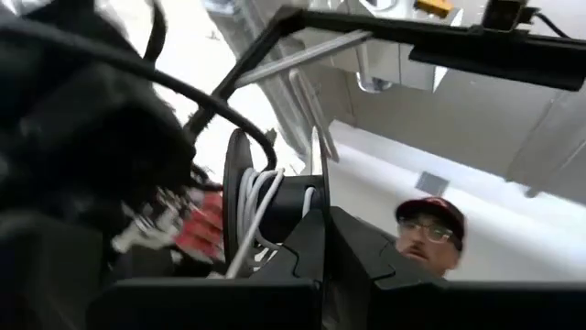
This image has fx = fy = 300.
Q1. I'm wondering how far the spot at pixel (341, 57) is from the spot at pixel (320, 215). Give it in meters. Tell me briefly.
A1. Just about 2.23 m.

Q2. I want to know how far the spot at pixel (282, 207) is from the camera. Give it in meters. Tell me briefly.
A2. Close to 0.12 m.

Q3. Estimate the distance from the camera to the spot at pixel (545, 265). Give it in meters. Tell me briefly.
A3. 2.74 m or so.

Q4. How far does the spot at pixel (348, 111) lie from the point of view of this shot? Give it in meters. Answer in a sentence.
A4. It's about 3.84 m away.

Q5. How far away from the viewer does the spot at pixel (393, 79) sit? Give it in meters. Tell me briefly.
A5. Close to 2.01 m.

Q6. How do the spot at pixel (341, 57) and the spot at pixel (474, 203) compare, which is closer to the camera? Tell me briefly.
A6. Should be the spot at pixel (341, 57).

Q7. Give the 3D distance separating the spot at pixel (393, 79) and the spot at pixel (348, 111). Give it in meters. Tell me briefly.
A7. approx 1.83 m

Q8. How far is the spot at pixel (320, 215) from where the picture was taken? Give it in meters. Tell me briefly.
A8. Looks like 0.09 m.

